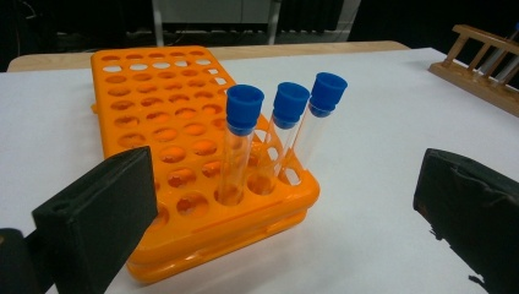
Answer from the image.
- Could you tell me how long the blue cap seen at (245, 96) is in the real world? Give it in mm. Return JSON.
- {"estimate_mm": 22}
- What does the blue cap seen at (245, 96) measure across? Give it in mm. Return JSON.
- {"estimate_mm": 14}
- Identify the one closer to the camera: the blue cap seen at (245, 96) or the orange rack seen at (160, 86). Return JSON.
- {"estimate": "blue cap"}
